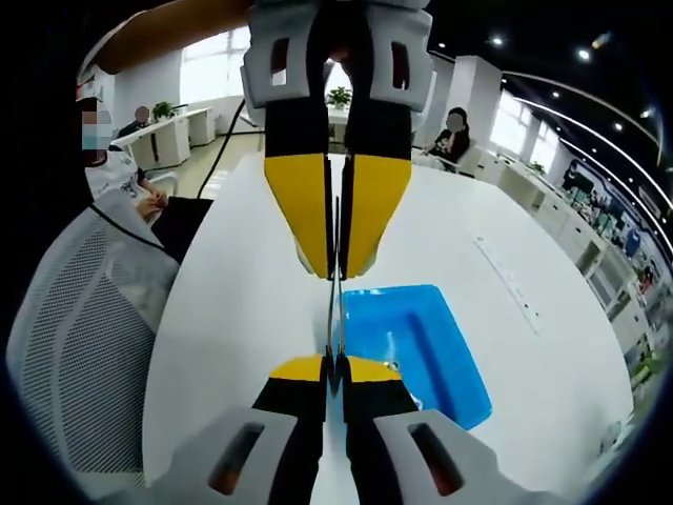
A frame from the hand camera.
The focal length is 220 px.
Q: What's the length of the vector from the surface at [523, 273] to the surface at [431, 361], in m? Roughly is fine. Reply in plain English.
A: From the surface at [523, 273] to the surface at [431, 361] it is 0.37 m.
Q: How far does the surface at [483, 306] lie from the point of view of this shot, in m? Roughly is fine. Reply in plain English.
A: The surface at [483, 306] appears at a camera distance of 0.30 m.
Q: Can you tell how far the surface at [493, 139] is from the camera, in m? Roughly is fine. Reply in plain English.
A: From where the picture was taken, the surface at [493, 139] is about 3.28 m away.
Q: Calculate the distance from the surface at [483, 306] to the surface at [175, 324]. Report lengths in m. Roughly is fine. Reply in plain English.
A: The surface at [483, 306] and the surface at [175, 324] are 0.44 m apart.
